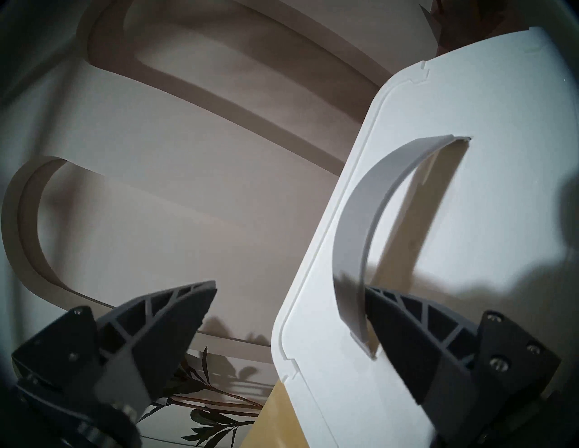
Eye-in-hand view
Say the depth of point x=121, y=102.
92.2 cm

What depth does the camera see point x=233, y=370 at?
133.5 cm

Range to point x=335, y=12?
112.9 cm

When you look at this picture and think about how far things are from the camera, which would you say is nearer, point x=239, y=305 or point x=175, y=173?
point x=175, y=173

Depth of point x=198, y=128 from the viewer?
105.0 cm

